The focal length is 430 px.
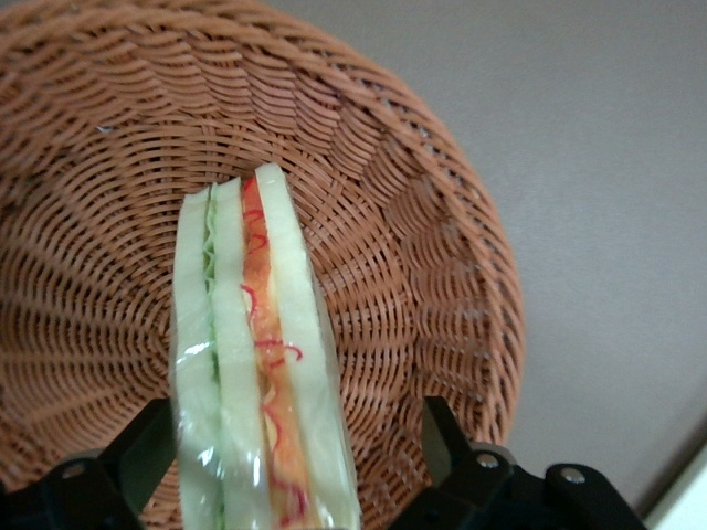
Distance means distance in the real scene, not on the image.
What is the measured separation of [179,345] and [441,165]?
11.8 centimetres

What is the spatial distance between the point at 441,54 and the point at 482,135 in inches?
1.77

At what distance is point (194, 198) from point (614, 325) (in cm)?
24.0

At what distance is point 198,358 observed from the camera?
0.466 ft

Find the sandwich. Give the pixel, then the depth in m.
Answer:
(260, 364), 0.138 m

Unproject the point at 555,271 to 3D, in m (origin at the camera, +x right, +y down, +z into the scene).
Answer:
(0.112, 0.000, 0.241)

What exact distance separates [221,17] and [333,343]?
5.22 inches

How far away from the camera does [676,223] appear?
0.241 meters

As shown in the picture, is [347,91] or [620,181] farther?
[620,181]

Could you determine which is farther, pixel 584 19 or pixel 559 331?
pixel 559 331

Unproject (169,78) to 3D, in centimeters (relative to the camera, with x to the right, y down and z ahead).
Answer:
(-7.8, -8.0, 17.7)

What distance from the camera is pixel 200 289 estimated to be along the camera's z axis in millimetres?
156

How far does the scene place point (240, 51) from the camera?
6.39 inches

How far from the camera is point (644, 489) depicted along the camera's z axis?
0.904ft

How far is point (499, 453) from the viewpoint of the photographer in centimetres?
11.2

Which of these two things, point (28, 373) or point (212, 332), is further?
point (28, 373)

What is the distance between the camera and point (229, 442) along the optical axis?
12.7cm

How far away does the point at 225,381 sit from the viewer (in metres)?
0.136
